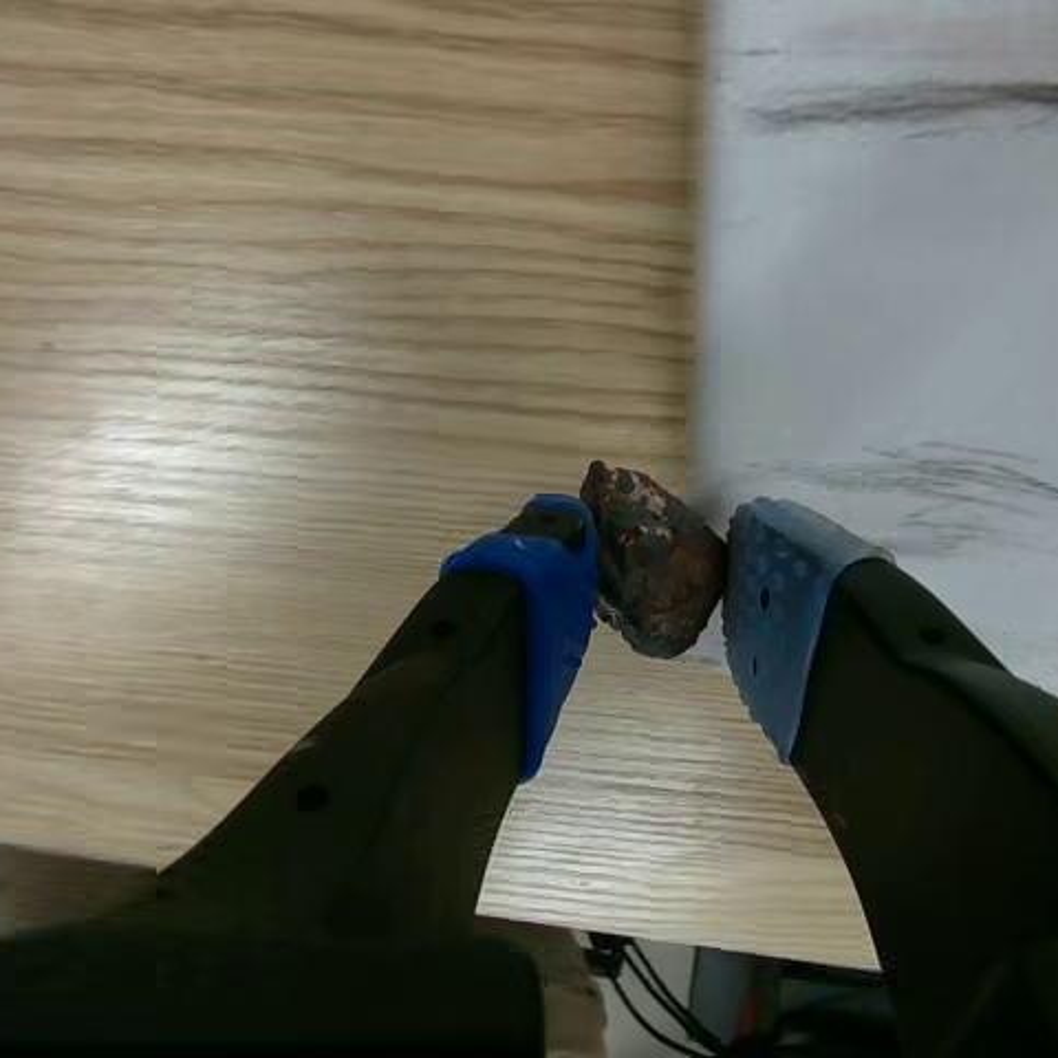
(1) Would you say the small rough brown mineral or the white streak plate is farther from the camera? Answer in JSON.
Solution: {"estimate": "small rough brown mineral"}
(2) Whats the length of the small rough brown mineral
Answer in centimeters. Answer in JSON.
Solution: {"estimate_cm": 2.9}
(3) How much jaw opening does the small rough brown mineral require (centimeters)? Answer in JSON.
Solution: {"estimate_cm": 2.0}
(4) Next, the distance between the small rough brown mineral at (651, 558) and the white streak plate at (1021, 289). Answer in centimeters. Answer in JSON.
Solution: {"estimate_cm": 6.0}
